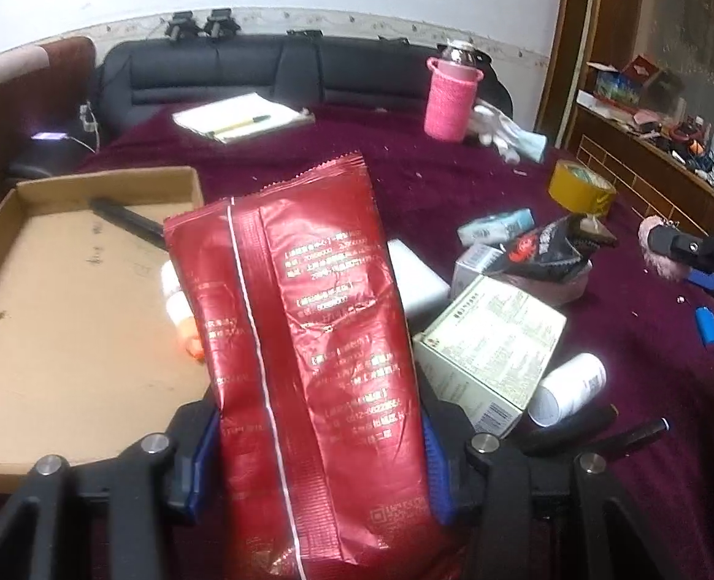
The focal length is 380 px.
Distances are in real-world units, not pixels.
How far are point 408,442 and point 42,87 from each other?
5.624 ft

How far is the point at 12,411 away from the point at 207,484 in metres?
0.184

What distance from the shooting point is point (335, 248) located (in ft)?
0.350

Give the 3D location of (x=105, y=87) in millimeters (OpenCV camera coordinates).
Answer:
(-1057, -861, 1169)

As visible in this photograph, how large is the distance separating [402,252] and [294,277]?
0.717ft

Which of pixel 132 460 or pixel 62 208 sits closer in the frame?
pixel 132 460

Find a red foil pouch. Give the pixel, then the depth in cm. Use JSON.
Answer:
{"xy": [315, 349], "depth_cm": 9.4}

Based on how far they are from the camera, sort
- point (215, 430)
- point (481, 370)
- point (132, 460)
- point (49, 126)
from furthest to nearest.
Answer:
point (49, 126), point (481, 370), point (215, 430), point (132, 460)

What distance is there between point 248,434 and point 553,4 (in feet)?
7.572

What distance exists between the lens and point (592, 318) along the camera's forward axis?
31.4 cm

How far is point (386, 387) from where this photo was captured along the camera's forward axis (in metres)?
0.091

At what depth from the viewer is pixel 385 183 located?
457mm

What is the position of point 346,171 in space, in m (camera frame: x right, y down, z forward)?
(-0.003, -0.038, 0.117)

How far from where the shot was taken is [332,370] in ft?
0.303

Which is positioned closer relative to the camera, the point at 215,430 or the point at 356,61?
the point at 215,430

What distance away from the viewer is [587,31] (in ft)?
3.974

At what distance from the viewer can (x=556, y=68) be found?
4.608 feet

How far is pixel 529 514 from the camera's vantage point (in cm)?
5.6
